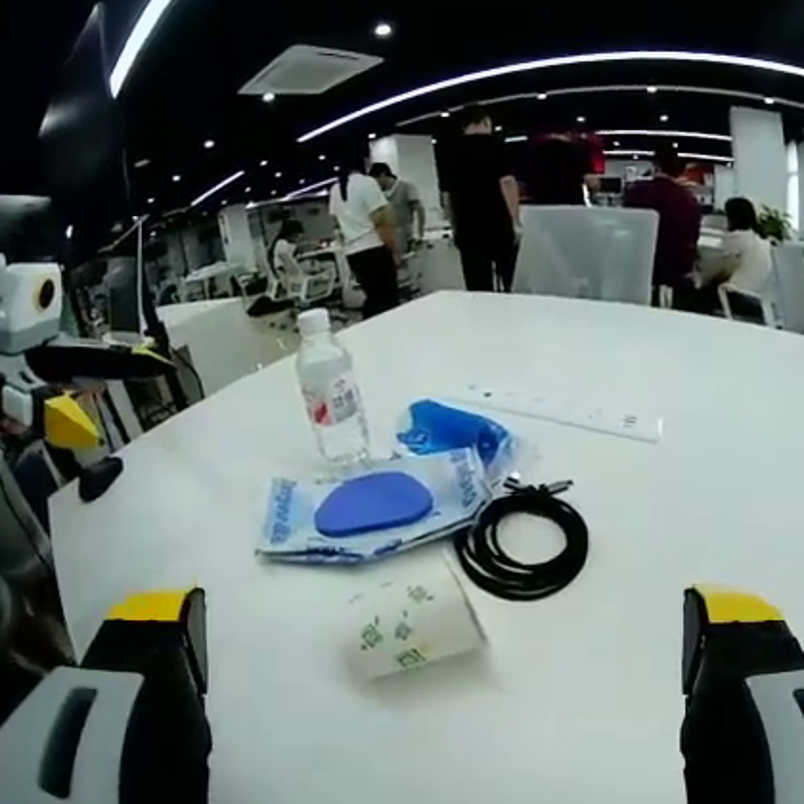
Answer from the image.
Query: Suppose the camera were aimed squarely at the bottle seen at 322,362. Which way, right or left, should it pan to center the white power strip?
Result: right
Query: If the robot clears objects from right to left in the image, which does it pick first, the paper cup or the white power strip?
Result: the white power strip
